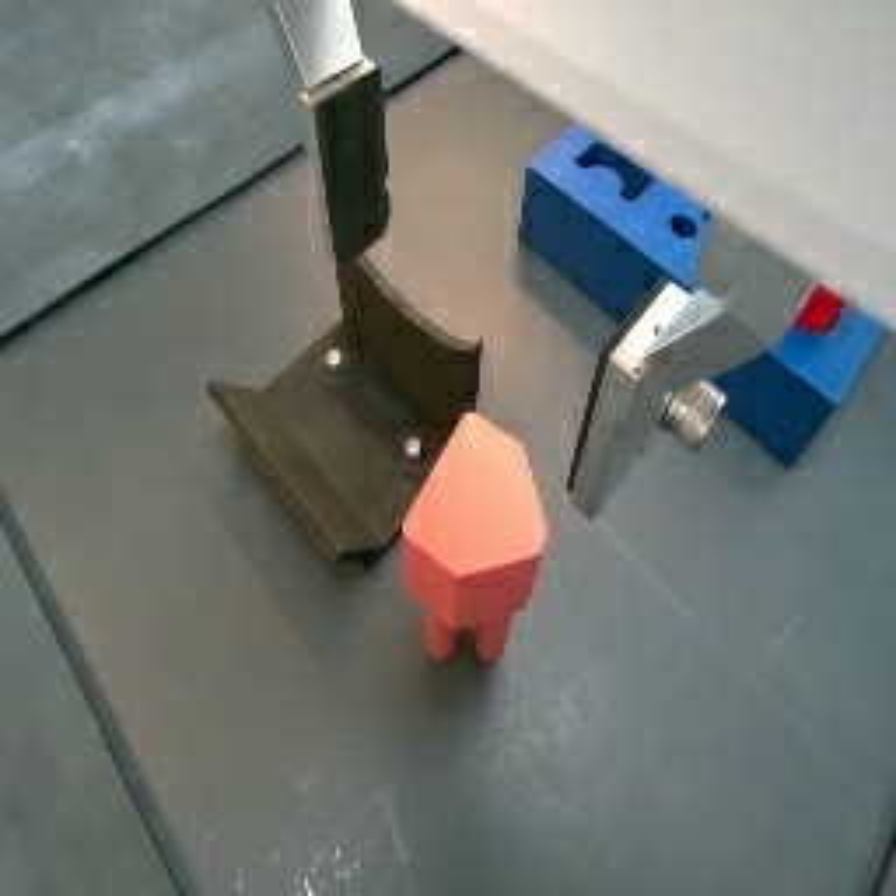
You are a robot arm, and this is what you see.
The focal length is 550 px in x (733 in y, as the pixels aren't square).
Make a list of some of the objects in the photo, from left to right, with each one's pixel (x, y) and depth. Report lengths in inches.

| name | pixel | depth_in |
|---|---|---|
| black metal bracket | [351, 432] | 13.5 |
| red plastic part | [474, 537] | 8.1 |
| blue block with holes | [603, 222] | 14.4 |
| red plastic part | [824, 306] | 12.3 |

